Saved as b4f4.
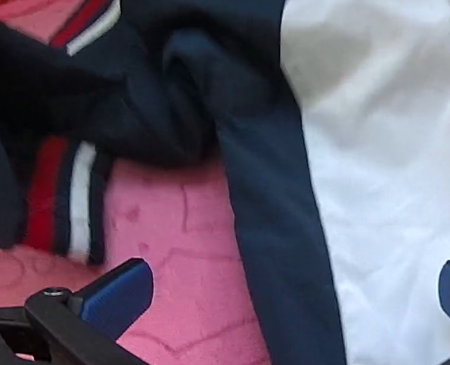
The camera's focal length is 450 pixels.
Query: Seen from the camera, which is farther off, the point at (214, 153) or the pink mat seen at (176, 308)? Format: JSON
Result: {"estimate": "point at (214, 153)"}
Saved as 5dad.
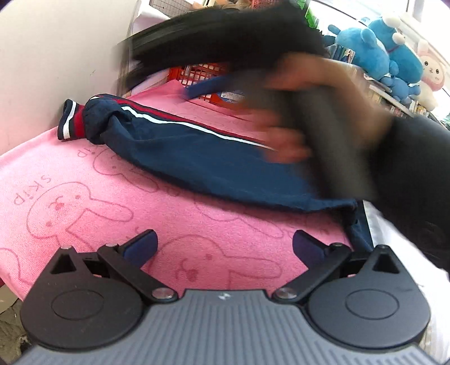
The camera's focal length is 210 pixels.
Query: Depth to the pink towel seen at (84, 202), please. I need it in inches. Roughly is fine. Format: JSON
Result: {"estimate_in": 6}
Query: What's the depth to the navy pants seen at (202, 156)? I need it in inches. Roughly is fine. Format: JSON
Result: {"estimate_in": 10}
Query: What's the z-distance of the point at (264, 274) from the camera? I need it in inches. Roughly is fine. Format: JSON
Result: {"estimate_in": 6}
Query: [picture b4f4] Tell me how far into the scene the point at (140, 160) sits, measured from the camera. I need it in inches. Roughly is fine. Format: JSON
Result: {"estimate_in": 10}
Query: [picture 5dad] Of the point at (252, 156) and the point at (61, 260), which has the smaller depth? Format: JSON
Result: {"estimate": "point at (61, 260)"}
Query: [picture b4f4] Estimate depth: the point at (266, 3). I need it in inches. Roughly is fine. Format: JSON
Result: {"estimate_in": 10}
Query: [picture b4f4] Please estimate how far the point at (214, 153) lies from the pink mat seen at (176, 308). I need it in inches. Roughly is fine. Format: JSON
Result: {"estimate_in": 4}
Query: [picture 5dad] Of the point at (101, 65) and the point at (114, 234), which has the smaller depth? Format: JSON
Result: {"estimate": "point at (114, 234)"}
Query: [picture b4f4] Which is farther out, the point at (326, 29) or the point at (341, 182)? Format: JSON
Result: {"estimate": "point at (326, 29)"}
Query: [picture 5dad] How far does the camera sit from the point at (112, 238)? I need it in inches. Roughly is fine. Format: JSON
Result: {"estimate_in": 6}
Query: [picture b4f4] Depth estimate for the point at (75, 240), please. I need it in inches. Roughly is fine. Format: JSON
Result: {"estimate_in": 8}
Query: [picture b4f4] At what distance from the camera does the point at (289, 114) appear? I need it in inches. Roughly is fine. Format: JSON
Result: {"estimate_in": 9}
